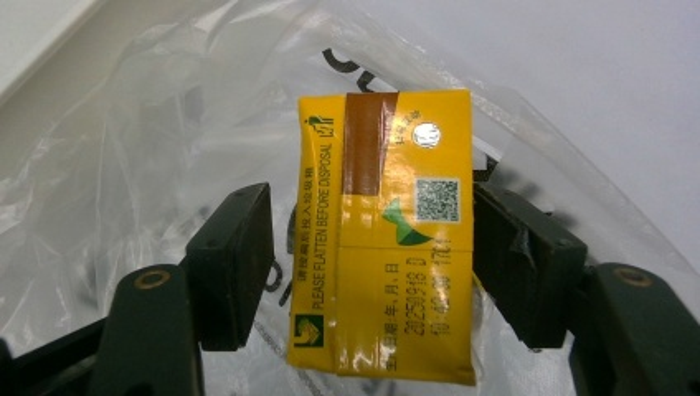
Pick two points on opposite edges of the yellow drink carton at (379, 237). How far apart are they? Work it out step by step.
Real size: about 4.0 cm
Edge pixels: (293, 237), (472, 237)
Size in the image = 472 - 293 = 179 px
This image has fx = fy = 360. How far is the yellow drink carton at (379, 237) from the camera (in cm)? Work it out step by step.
Depth = focal length * real size / size in the image = 360 * 4.0 / 179 = 8.0 cm
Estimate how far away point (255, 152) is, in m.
0.196
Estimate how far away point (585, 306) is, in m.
0.066
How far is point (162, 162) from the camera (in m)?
0.184
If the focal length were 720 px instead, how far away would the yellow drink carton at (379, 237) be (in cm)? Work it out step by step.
Depth = focal length * real size / size in the image = 720 * 4.0 / 179 = 16.1 cm
